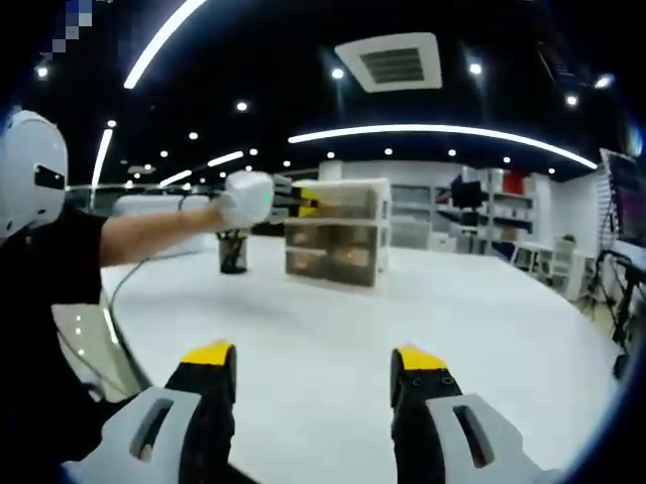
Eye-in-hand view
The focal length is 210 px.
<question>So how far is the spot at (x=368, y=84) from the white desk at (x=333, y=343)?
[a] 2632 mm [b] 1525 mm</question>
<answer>[a]</answer>
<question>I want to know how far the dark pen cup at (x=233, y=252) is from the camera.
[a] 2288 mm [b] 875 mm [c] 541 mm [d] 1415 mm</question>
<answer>[c]</answer>
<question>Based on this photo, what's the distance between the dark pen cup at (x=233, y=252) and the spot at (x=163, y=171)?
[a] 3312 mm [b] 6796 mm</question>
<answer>[b]</answer>
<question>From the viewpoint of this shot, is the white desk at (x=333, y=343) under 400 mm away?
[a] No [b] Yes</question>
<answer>[b]</answer>
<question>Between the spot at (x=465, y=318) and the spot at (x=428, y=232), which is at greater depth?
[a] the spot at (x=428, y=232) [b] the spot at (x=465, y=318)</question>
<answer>[a]</answer>
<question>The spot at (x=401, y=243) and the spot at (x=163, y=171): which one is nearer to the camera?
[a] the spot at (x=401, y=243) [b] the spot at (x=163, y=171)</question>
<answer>[a]</answer>
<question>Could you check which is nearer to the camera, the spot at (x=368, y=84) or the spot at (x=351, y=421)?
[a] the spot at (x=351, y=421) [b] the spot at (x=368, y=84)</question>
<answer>[a]</answer>
